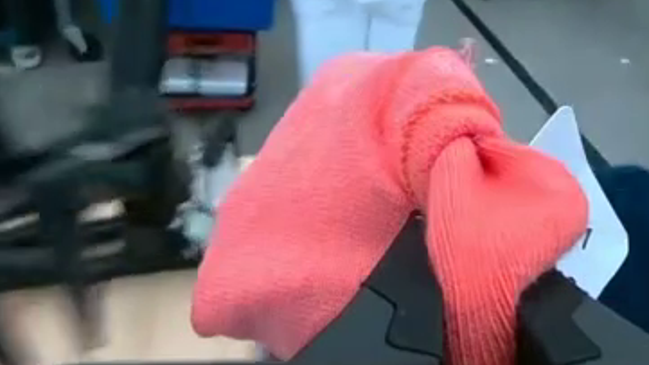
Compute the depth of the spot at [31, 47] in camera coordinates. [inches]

95.8in

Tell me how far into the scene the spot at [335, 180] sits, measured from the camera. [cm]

12.2cm

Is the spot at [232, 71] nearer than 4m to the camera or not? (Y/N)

Y

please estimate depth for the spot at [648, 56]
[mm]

2658mm

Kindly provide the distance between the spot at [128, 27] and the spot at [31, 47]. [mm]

2186mm

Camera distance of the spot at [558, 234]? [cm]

8.2cm

